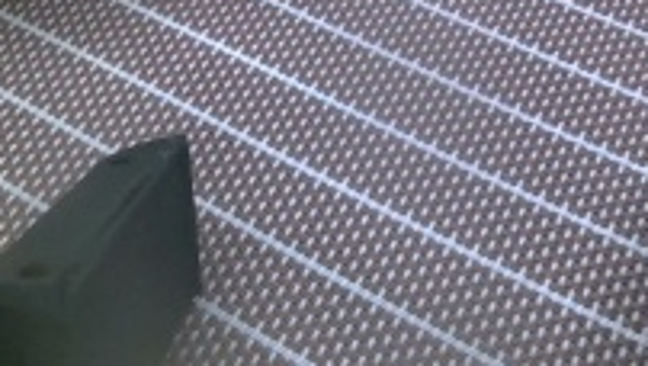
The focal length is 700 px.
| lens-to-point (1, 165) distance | 11.8 centimeters |
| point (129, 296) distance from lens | 7.3 centimeters |
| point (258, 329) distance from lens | 10.4 centimeters |
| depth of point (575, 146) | 11.1 centimeters |
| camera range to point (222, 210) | 11.2 centimeters |
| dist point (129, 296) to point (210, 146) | 4.7 centimeters |
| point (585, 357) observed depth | 9.8 centimeters |
